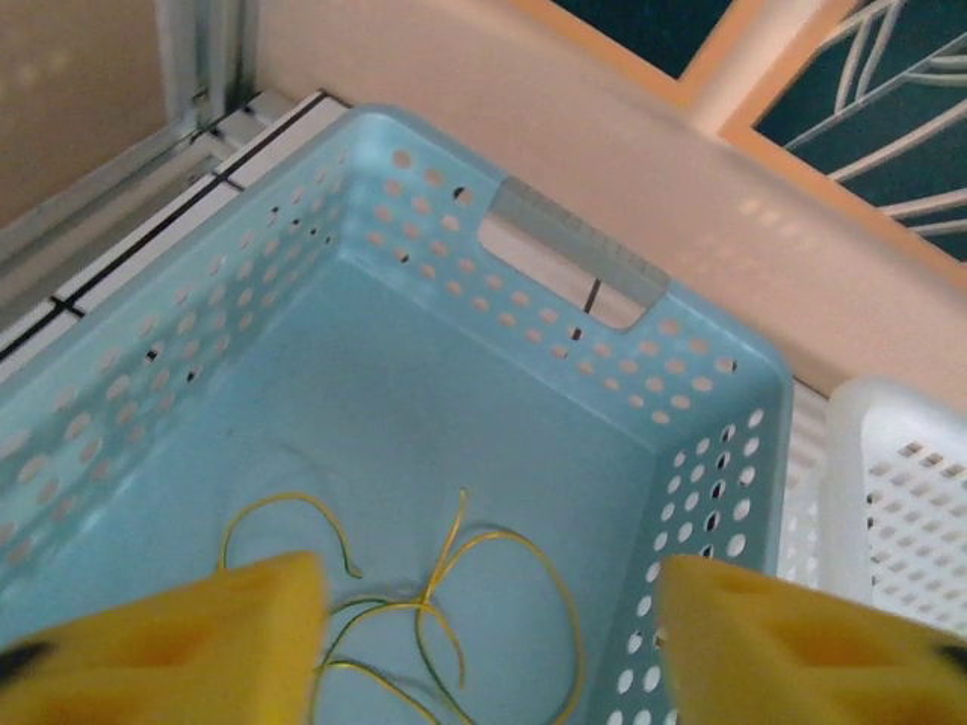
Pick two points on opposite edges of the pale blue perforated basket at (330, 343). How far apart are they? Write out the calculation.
Actual span ≈ 23.4 cm
Edges: (42, 354), (784, 456)
Apparent span = √((784 − 42)² + (456 − 354)²) = 749 px
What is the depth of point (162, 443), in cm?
21.7
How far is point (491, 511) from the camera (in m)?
0.25
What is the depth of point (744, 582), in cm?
8.0
